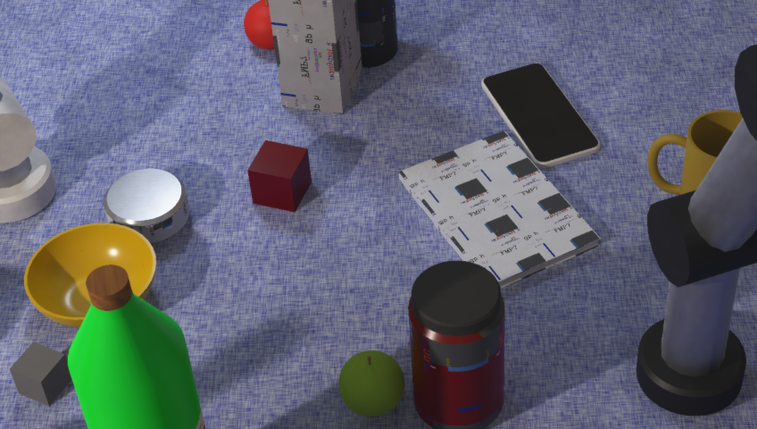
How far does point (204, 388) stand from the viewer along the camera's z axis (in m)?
1.343

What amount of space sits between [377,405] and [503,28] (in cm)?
59.6

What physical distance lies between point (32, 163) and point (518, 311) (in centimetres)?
54.0

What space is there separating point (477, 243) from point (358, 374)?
229 mm

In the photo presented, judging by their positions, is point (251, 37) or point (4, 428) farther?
point (251, 37)

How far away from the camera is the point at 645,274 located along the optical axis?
1.413 metres

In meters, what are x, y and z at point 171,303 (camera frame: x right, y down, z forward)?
(-0.204, 0.088, 1.421)

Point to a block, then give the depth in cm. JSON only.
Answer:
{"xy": [41, 374], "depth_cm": 131.9}

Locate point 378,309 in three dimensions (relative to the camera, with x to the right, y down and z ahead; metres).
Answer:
(0.000, 0.092, 1.400)

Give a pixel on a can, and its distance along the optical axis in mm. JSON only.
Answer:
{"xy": [148, 204], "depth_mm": 1472}

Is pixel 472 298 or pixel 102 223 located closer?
pixel 472 298

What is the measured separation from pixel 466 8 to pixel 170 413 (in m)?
0.811

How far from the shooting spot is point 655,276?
1.410m

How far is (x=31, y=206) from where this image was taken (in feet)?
4.943

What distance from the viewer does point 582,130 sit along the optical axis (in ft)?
5.104

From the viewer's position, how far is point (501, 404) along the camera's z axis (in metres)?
1.292

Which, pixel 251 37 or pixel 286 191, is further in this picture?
pixel 251 37

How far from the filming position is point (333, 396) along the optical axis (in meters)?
1.328

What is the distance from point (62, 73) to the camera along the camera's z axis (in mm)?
1688
